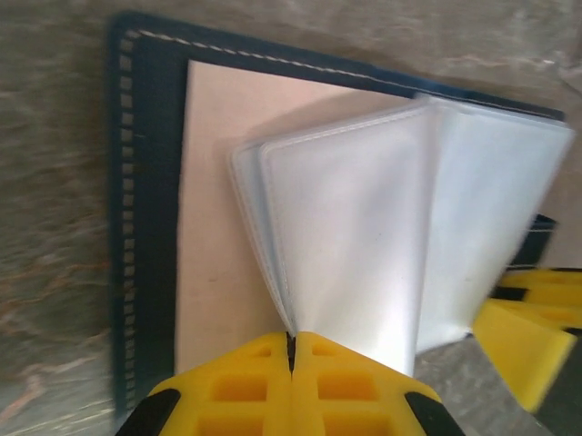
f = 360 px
The distance between the lens and the tan panel at (214, 227) is 87 mm.
The camera depth at pixel (60, 107) is 65 mm.
The depth of the navy cover at (145, 227) is 79 mm.
Checking pixel (359, 272) against pixel (158, 253), the one with less depth is pixel (158, 253).
Checking pixel (531, 396) against pixel (285, 38), the farther from the camera turns out to be pixel (531, 396).
